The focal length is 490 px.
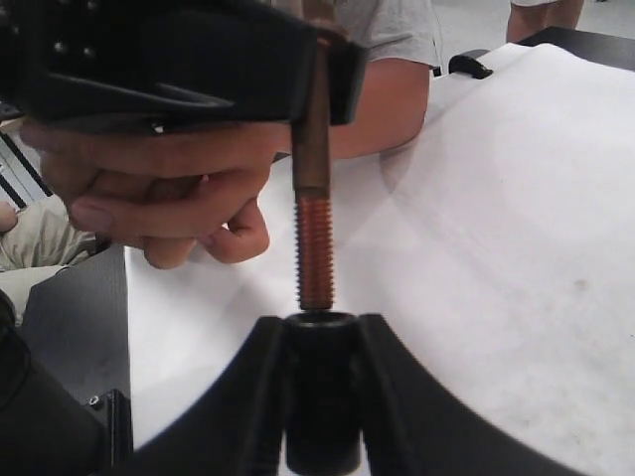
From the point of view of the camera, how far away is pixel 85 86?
120 millimetres

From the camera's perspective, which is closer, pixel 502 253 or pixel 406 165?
pixel 502 253

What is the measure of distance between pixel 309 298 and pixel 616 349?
0.26 meters

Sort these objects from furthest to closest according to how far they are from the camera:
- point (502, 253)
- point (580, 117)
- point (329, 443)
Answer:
point (580, 117), point (502, 253), point (329, 443)

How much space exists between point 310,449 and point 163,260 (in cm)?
11.9

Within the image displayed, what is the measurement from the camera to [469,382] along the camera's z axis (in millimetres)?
312

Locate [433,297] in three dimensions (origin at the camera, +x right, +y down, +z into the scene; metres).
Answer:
(0.089, 0.045, 0.376)

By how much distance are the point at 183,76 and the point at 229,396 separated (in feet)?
0.26

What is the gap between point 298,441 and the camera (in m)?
0.11

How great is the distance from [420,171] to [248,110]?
424 millimetres

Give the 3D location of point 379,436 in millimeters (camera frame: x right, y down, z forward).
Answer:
(11, 36, 92)

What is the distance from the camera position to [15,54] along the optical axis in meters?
0.12

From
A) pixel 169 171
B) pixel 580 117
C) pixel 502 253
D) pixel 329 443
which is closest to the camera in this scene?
pixel 329 443

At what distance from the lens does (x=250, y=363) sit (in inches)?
3.68

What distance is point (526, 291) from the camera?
0.35 meters

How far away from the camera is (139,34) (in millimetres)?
124

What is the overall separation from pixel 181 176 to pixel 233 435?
125 mm

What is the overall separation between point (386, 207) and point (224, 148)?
1.068ft

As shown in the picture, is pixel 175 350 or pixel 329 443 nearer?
pixel 329 443

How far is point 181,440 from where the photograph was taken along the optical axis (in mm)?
70

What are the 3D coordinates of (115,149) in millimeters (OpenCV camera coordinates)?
(-70, -31, 168)

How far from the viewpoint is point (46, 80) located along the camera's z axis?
0.399 feet

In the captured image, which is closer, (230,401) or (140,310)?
(230,401)
